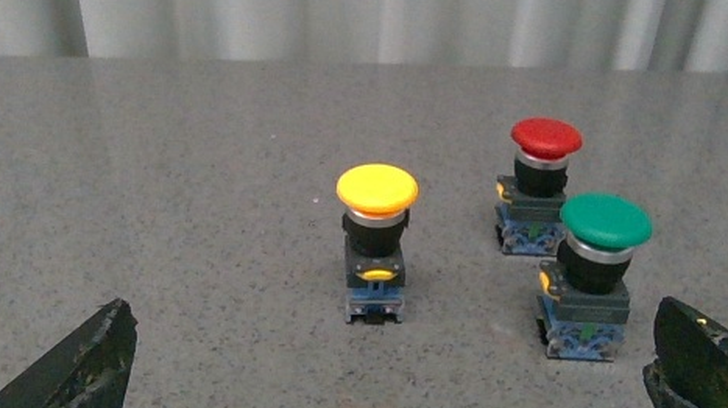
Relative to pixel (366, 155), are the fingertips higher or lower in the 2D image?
lower

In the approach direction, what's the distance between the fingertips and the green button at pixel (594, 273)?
13.5 cm

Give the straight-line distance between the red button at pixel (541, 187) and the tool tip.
27.2 cm

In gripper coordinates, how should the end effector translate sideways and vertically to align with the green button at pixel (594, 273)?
10.7 cm to the right, then 10.0 cm down

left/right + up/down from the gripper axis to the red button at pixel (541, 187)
11.2 cm to the right, then 11.0 cm down

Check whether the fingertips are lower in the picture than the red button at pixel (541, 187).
yes

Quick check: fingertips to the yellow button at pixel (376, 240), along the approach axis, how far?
16.1 cm

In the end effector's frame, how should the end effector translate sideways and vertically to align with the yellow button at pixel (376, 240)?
1.4 cm to the right, then 10.2 cm down

